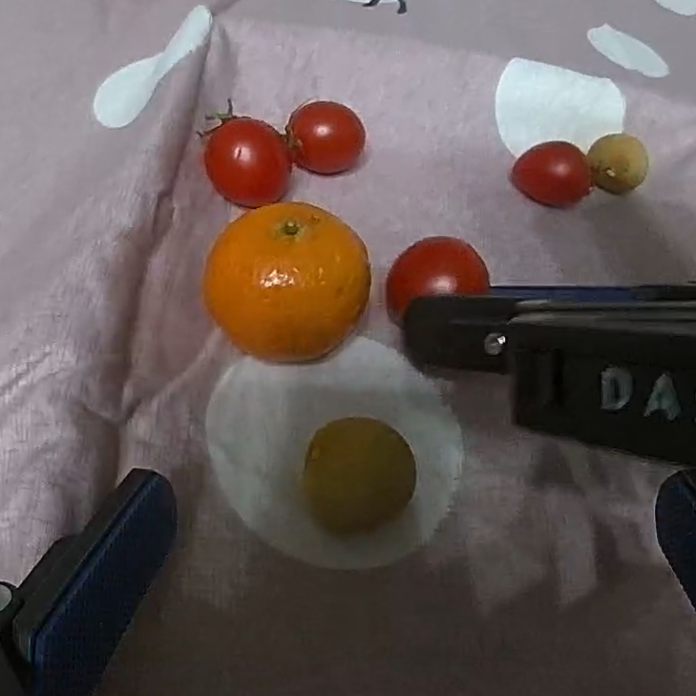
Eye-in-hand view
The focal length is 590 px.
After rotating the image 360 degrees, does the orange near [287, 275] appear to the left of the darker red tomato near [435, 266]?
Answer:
Yes.
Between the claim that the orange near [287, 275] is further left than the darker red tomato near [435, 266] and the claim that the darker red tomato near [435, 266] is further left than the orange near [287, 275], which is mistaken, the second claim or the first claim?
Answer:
The second claim.
